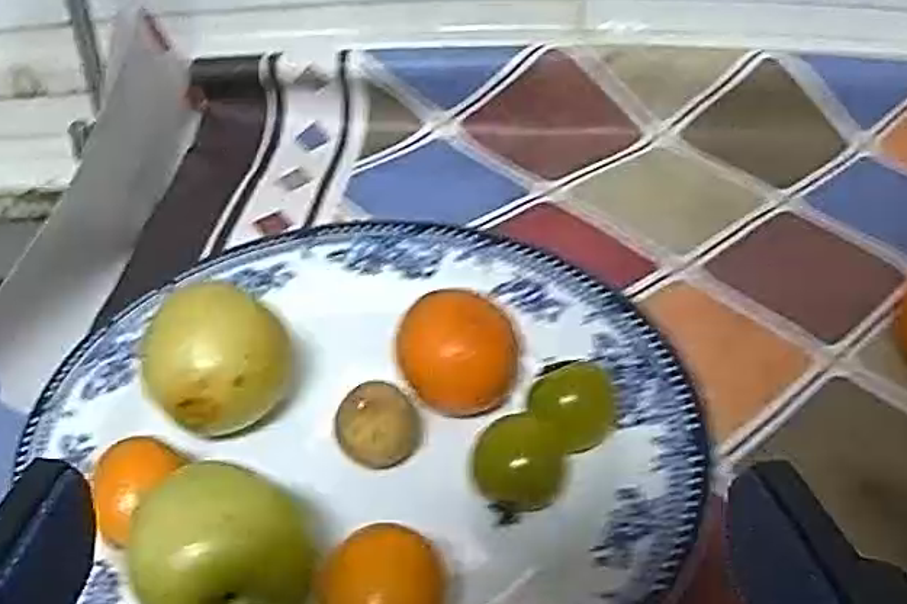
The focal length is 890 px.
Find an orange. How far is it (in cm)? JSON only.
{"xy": [456, 340], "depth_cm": 27.2}
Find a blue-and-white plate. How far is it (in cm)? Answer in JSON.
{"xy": [560, 588], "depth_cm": 22.3}
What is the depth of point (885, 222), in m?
0.362
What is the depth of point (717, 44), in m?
0.420
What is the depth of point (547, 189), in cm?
40.0
